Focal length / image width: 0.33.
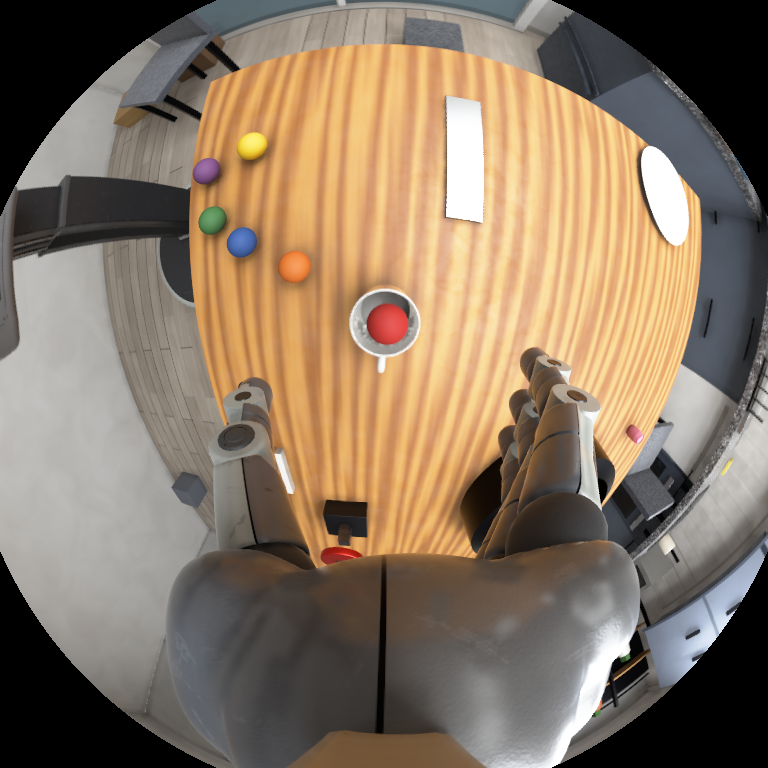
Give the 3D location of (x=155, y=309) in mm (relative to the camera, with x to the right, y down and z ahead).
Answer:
(-1426, -465, 1068)

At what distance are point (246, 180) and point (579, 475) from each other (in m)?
0.504

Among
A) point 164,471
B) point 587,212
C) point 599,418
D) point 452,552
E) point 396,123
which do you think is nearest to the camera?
point 396,123

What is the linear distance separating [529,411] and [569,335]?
0.396 metres

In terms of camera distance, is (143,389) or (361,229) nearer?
(361,229)

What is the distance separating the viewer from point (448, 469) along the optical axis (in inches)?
21.35

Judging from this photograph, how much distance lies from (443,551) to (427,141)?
1098 mm

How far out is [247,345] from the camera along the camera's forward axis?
1.349ft

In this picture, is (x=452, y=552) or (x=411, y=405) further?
(x=452, y=552)

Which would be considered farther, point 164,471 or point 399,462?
point 164,471

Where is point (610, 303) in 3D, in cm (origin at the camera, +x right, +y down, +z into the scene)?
(46.6, -16.6, 35.2)

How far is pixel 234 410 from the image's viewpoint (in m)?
0.119

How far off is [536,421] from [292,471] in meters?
0.564

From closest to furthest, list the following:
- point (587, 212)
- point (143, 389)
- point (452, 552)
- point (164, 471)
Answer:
point (587, 212) → point (452, 552) → point (143, 389) → point (164, 471)

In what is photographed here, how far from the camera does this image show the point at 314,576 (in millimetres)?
30

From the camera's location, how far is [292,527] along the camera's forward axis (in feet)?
0.222

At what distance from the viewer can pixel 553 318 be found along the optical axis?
0.378m

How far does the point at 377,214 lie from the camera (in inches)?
12.41

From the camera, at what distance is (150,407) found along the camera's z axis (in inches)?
55.57

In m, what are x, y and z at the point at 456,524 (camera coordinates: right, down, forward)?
(0.218, 0.423, 0.658)

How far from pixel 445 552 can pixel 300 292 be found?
919mm

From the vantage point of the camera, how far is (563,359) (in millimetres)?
414

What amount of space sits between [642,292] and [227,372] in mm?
925
